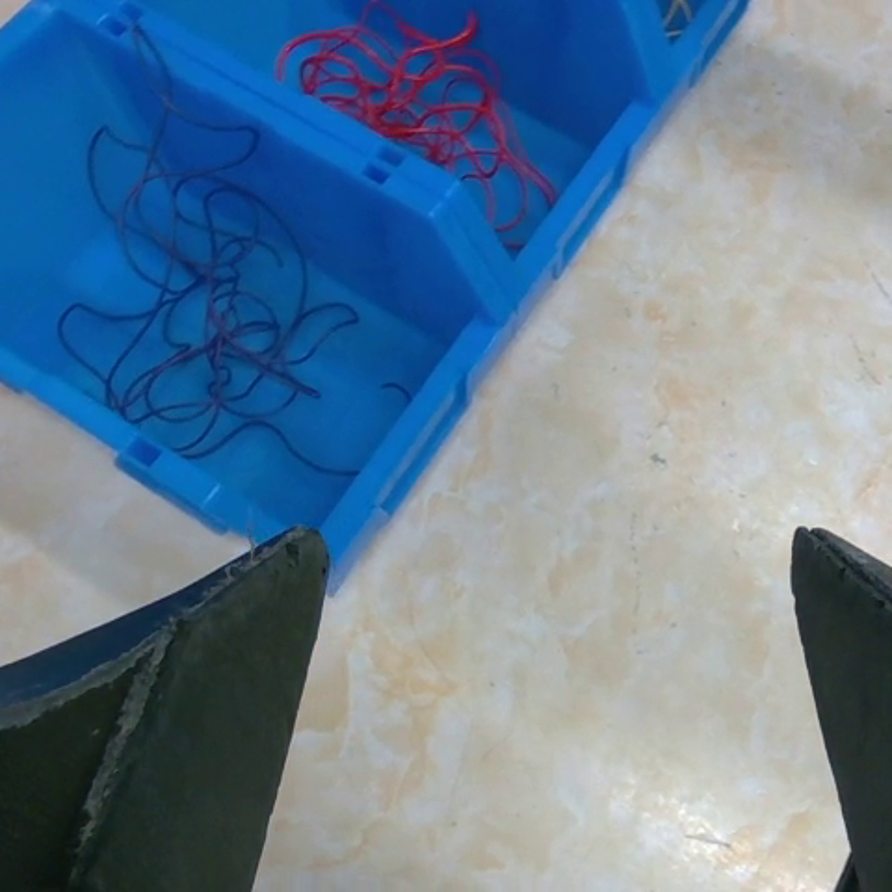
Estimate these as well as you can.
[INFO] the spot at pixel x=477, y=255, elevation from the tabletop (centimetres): 8.7
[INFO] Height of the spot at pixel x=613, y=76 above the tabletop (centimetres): 6.1
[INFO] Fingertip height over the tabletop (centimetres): 24.3
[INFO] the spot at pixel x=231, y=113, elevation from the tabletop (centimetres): 10.6
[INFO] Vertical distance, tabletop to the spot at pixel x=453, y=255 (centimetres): 9.5
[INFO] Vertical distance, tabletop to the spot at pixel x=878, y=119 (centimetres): 0.0
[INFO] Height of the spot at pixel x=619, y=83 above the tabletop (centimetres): 5.9
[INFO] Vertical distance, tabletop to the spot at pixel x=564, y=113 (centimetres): 1.8
